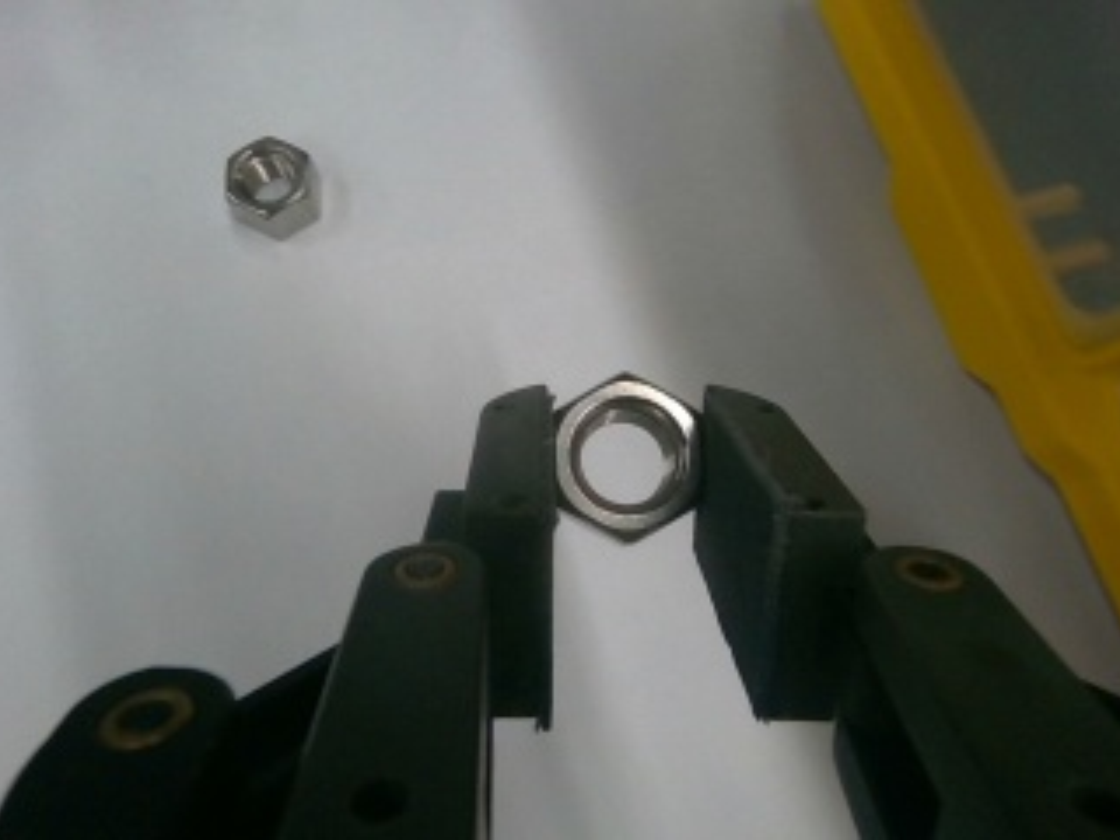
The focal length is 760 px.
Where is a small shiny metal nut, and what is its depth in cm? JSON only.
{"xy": [271, 166], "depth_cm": 19.2}
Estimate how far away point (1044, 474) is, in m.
0.19
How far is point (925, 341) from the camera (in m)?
0.20
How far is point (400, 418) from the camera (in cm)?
18.4
